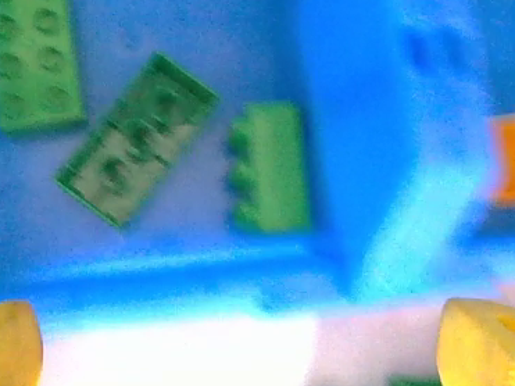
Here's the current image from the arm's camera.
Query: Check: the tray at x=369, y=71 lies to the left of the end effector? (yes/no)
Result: no
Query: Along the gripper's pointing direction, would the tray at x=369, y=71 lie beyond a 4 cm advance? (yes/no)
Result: yes
